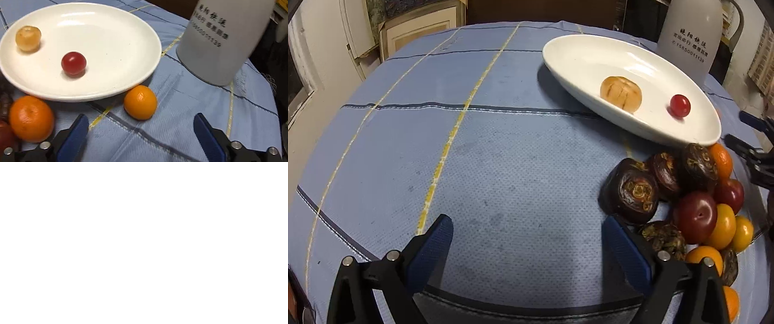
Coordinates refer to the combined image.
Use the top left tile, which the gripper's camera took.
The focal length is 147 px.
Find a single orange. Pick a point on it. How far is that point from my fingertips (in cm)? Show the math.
Where the fingertips would meet: pixel (142, 115), depth ~ 12.9 cm
Single orange: pixel (140, 102), depth ~ 14.8 cm
Ahead = object depth - fingertip depth = 14.8 - 12.9 = 1.9 cm
Right of the fingertips ~ -0.2 cm
Down from the fingertips ~ -0.9 cm
Straight-line distance = sqrt(ahead**2 + right**2 + down**2) = sqrt(1.9**2 + (-0.2)**2 + (-0.9)**2) = 2.1 cm
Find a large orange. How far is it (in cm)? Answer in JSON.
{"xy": [31, 118], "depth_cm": 9.3}
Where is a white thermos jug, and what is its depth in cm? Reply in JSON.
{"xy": [236, 20], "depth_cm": 17.3}
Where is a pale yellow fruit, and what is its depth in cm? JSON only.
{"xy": [28, 38], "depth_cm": 15.6}
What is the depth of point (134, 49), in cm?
24.1
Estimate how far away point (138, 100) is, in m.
0.148
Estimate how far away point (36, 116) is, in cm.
9.6
